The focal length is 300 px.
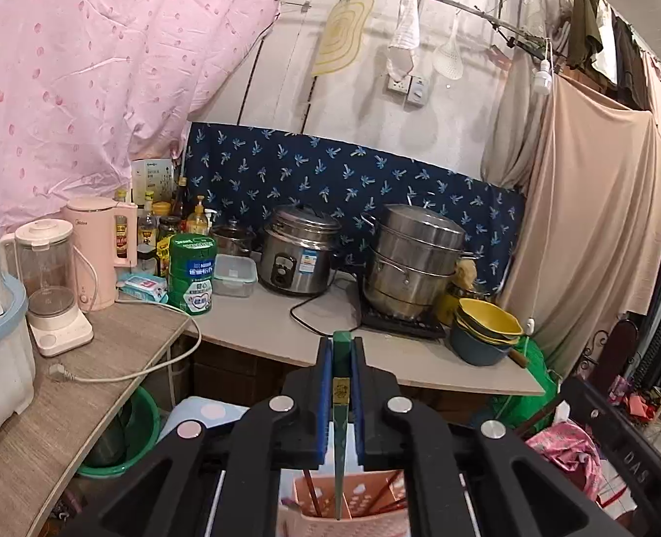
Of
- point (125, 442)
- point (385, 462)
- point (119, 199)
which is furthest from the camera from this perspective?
point (119, 199)

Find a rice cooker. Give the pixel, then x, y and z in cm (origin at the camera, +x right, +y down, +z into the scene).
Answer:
[297, 252], at (-10.1, -4.9, 91.3)

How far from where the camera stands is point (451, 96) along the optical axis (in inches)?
43.19

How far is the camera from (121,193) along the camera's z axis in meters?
0.79

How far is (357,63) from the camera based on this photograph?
1.06 meters

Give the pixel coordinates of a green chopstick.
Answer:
(340, 434)

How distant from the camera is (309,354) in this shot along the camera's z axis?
2.337 ft

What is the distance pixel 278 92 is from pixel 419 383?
47.29 inches

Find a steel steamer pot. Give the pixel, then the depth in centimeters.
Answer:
(415, 261), 83.4 centimeters

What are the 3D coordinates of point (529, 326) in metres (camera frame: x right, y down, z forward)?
(0.690, 0.205, 0.868)

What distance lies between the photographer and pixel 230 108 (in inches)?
44.44

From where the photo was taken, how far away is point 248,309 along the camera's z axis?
83.6 centimetres

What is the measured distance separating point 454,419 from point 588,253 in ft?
3.04

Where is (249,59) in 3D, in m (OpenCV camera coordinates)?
(-0.364, -0.912, 1.056)

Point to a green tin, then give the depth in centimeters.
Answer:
[190,273], 67.6 centimeters

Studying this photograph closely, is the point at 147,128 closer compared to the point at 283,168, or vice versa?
the point at 147,128

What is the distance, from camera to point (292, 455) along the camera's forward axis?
0.211 ft

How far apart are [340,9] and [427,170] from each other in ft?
2.45

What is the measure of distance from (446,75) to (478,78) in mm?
342

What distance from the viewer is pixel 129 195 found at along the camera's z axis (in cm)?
88.2

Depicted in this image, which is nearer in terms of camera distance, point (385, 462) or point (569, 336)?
point (385, 462)

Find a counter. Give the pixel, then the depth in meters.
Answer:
(263, 325), 0.779 meters

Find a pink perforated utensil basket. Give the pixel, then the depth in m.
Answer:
(347, 522), 0.239 m
